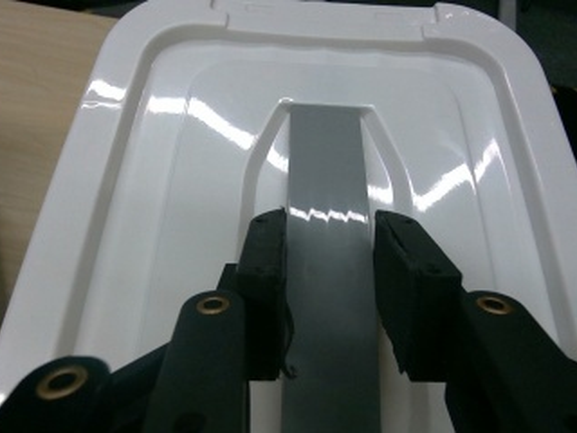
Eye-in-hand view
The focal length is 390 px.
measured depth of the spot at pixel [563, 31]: 1.60 m.
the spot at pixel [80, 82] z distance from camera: 0.35 m.
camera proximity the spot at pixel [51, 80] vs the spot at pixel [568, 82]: The spot at pixel [51, 80].
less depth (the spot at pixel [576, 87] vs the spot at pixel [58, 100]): The spot at pixel [58, 100].
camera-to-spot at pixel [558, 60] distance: 1.49 m.
